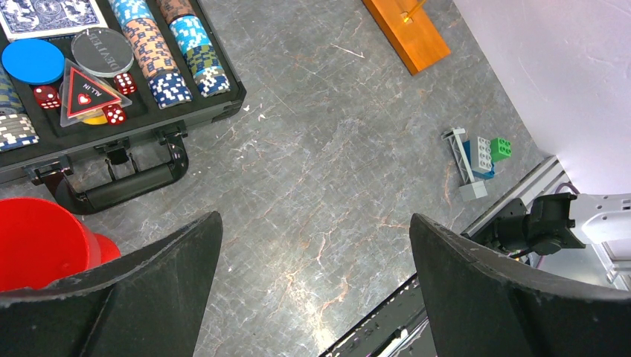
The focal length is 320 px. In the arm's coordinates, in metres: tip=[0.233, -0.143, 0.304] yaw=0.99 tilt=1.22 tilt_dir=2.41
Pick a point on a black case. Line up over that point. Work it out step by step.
Black case: pixel (40, 161)
Spot straight below the gripper: (230, 258)
Gap right in the picture ~ -0.196 m
Gap up in the picture ~ 0.085 m
Picture right, in the arm's axes = (cos(yaw), sin(yaw)) = (cos(0.99), sin(0.99)) = (0.549, 0.836)
Picture up, in the arm's axes = (-sin(yaw), cos(yaw)) = (-0.836, 0.549)
Move = gap right * picture right + gap up * picture up = -0.196 * (0.549, 0.836) + 0.085 * (-0.836, 0.549) = (-0.179, -0.117) m
New position = tip + move = (0.233, -0.143) + (-0.179, -0.117) = (0.054, -0.260) m
Distance to move = sqrt((-0.179)**2 + (-0.117)**2) = 0.214 m
Lined up before the move (within 0.02 m)? 0.214 >= 0.02, so no
